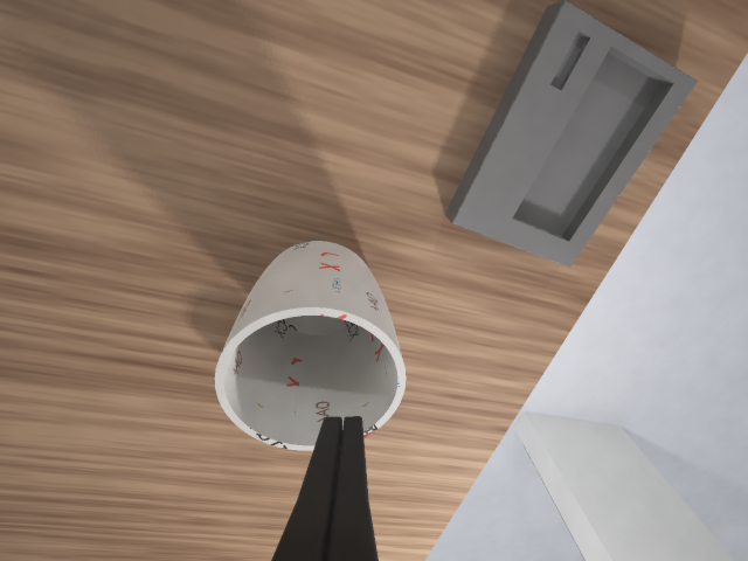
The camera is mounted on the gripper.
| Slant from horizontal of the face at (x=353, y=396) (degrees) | 89 |
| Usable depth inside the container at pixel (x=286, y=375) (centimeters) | 8 |
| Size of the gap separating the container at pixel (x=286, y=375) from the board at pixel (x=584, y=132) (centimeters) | 5 |
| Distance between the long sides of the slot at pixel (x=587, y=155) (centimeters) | 4 |
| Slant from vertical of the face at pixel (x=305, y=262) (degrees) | 4 |
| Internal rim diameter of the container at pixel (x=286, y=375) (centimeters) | 7 |
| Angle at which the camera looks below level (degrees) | 62 |
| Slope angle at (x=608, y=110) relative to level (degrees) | 0 |
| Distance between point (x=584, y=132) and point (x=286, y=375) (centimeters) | 21 |
